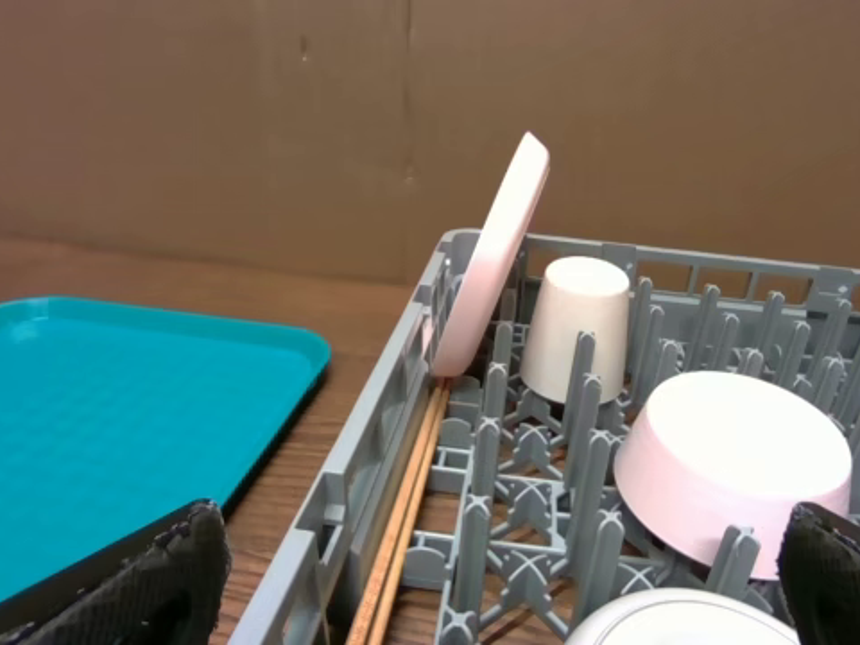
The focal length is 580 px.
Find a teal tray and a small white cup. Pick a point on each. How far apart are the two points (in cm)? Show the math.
Teal tray: pixel (115, 405), depth ≈ 40.5 cm
Small white cup: pixel (584, 292), depth ≈ 37.0 cm
Difference across the image ≈ 33.3 cm
Depth difference = 40.5 − 37.0 = 3.5 cm
Straight-line distance = √(difference across the image² + depth difference²) = √(33.3² + 3.5²) = 33.5 cm
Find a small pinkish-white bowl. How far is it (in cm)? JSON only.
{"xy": [731, 454], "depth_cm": 26.5}
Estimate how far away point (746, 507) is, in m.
0.249
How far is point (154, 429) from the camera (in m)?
0.387
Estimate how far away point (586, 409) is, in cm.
32.8
